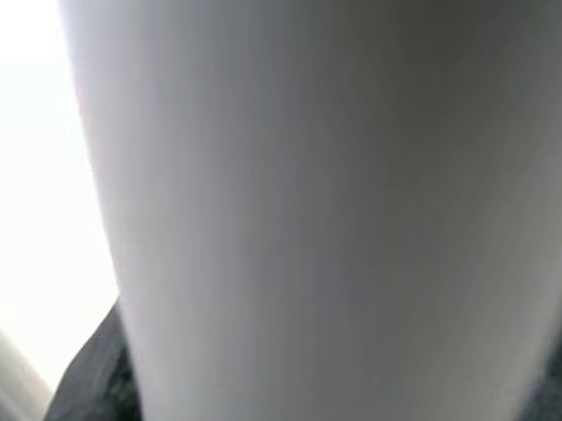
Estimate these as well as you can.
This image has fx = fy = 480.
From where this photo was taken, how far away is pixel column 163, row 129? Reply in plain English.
I'd say 4.8 centimeters.
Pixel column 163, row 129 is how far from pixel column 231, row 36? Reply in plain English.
That's roughly 1.2 centimeters.
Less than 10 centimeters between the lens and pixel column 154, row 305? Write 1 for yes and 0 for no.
1
